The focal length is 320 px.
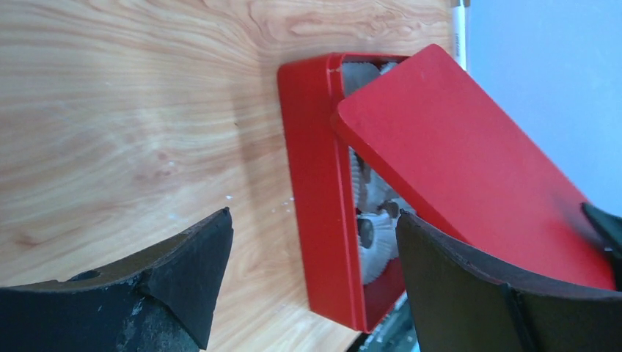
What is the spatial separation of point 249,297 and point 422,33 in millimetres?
447

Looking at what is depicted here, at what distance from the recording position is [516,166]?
28.5cm

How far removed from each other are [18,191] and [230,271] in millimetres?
139

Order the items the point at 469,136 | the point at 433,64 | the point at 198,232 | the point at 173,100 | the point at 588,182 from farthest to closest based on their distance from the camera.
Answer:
1. the point at 588,182
2. the point at 433,64
3. the point at 469,136
4. the point at 173,100
5. the point at 198,232

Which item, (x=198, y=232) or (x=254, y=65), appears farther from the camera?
(x=254, y=65)

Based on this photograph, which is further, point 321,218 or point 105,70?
point 321,218

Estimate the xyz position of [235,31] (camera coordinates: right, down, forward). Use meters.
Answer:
(-0.060, -0.110, 0.234)

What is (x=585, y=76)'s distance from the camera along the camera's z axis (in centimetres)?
60.4

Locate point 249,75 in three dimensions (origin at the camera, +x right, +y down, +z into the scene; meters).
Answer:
(-0.052, -0.080, 0.246)

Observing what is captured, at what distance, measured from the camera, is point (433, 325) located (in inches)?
4.02

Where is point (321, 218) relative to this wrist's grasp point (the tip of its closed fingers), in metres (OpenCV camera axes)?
(0.006, 0.017, 0.126)

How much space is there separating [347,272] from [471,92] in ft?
0.723

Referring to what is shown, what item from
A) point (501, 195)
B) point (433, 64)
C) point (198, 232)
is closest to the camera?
point (198, 232)

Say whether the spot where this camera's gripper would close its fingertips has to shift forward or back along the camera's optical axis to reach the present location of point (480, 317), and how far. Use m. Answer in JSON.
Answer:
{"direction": "back", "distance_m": 0.075}

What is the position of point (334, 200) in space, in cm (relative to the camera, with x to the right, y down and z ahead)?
(1.5, 1.8, 26.0)

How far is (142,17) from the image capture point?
0.184 metres

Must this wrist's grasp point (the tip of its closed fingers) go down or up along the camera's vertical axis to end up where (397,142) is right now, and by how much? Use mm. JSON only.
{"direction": "up", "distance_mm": 43}

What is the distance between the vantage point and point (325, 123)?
24.6 centimetres

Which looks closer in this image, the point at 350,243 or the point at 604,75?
the point at 350,243

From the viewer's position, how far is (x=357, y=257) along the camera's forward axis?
0.873 ft

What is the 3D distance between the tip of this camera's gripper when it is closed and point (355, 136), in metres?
0.079

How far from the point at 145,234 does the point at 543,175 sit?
0.346 m

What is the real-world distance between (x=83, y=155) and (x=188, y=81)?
0.078 metres

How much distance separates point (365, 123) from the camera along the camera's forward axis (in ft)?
0.709

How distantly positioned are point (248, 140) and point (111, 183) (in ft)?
0.331

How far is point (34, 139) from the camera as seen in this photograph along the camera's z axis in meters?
0.152

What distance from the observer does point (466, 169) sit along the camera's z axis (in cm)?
24.4
